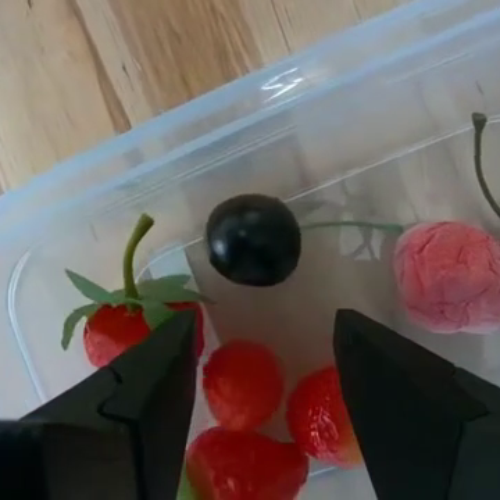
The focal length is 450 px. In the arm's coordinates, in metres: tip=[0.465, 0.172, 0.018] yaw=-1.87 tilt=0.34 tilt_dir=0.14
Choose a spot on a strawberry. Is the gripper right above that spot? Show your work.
Strawberry: pixel (240, 370)
Where the gripper would land: (281, 313)
Error right in the image: about -0.010 m
Error up in the image: about -0.014 m
Image right, in the arm's axes = (cos(yaw), sin(yaw)) = (cos(-1.87), sin(-1.87)) = (-0.295, -0.956)
Image up, in the arm's axes = (-sin(yaw), cos(yaw)) = (0.956, -0.295)
Move = error right * image right + error up * image up = -0.010 * (-0.295, -0.956) + (-0.014) * (0.956, -0.295) = (-0.010, 0.014) m
Goal = tip + move = (0.465, 0.172) + (-0.010, 0.014) = (0.455, 0.186) m
Distance to move = sqrt((-0.010)^2 + 0.014^2) = 0.017 m
Lined up (within 0.02 m)? 0.017 < 0.02, so yes
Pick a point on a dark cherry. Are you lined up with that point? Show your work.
Dark cherry: pixel (253, 234)
Where the gripper would land: (281, 313)
Error right in the image: about -0.006 m
Error up in the image: about 0.024 m
Image right, in the arm's axes = (cos(yaw), sin(yaw)) = (cos(-1.87), sin(-1.87)) = (-0.295, -0.956)
Image up, in the arm's axes = (-sin(yaw), cos(yaw)) = (0.956, -0.295)
Move = error right * image right + error up * image up = -0.006 * (-0.295, -0.956) + 0.024 * (0.956, -0.295) = (0.025, -0.001) m
Goal = tip + move = (0.465, 0.172) + (0.025, -0.001) = (0.490, 0.171) m
Distance to move = sqrt(0.025^2 + (-0.001)^2) = 0.025 m
Lined up (within 0.02 m)? 0.025 >= 0.02, so no
